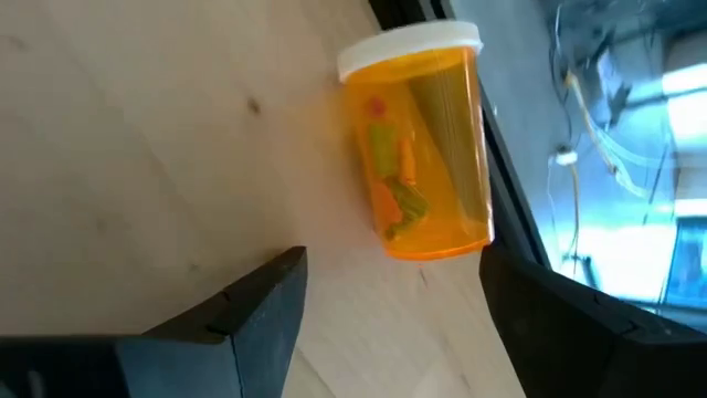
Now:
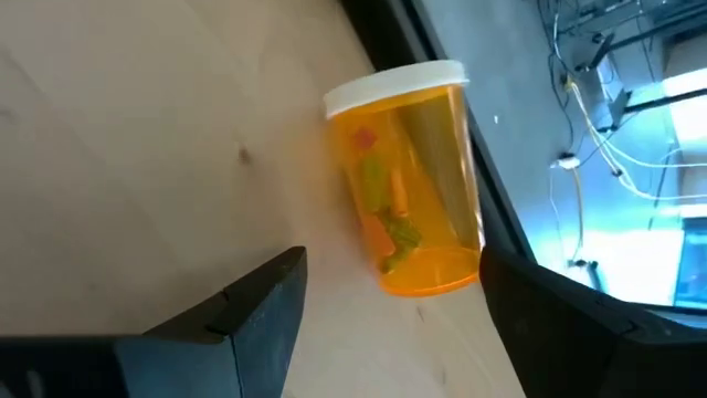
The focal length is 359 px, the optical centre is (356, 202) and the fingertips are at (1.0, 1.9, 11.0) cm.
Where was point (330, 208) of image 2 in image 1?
[339, 173]
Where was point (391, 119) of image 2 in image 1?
[405, 80]
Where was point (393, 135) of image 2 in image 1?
[406, 98]
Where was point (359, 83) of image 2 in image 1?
[373, 41]
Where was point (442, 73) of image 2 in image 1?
[456, 33]
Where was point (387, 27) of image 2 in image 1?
out of view
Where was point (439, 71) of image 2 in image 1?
[453, 31]
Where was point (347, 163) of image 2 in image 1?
[357, 125]
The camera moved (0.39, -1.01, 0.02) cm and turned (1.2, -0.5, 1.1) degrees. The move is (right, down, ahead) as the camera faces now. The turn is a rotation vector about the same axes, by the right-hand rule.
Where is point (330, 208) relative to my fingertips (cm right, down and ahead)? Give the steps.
Same point in image 1: (339, 173)
Lens distortion: small
Without the rotation = (339, 173) rotated by (-1.2, 0.5, -1.1) degrees = (342, 181)
Shift in y = 181 − 208 = -27 px
Pixels from centre = 181 − 202 = -21 px
Depth = (focal length × move down − pixels from centre × move ahead) ÷ shift = (359 × (-1.01) − (-21) × 0.02) ÷ (-27) = (-362.59 − (-0.42)) ÷ (-27) = -362.17 ÷ (-27) = 13.4 cm
Right of the camera = (x − centre x) × depth ÷ focal length = (330 − 356) × 13.4 ÷ 359 = -1.0 cm
Down from the camera = (y − centre y) × depth ÷ focal length = (208 − 202) × 13.4 ÷ 359 = 0.2 cm
From the fingertips = (right, down, depth) − fingertips = (-1.0, 0.2, 13.4) − (1.0, 1.9, 11.0) = (-2.0, -1.7, 2.4) cm
Between the fingers? no
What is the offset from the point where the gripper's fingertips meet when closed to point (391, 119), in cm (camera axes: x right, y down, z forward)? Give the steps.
Same point in image 1: (405, 80)
Lens distortion: small
Without the rotation = (405, 80) rotated by (-1.2, 0.5, -1.1) degrees = (406, 87)
Shift in y = 87 − 119 = -32 px
Pixels from centre = 87 − 202 = -115 px
Depth = (focal length × move down − pixels from centre × move ahead) ÷ shift = (359 × (-1.01) − (-115) × 0.02) ÷ (-32) = (-362.59 − (-2.3)) ÷ (-32) = -360.29 ÷ (-32) = 11.3 cm
Right of the camera = (x − centre x) × depth ÷ focal length = (391 − 356) × 11.3 ÷ 359 = 1.1 cm
Down from the camera = (y − centre y) × depth ÷ focal length = (119 − 202) × 11.3 ÷ 359 = -2.6 cm
From the fingertips = (right, down, depth) − fingertips = (1.1, -2.6, 11.3) − (1.0, 1.9, 11.0) = (0.1, -4.5, 0.3) cm
Between the fingers? no
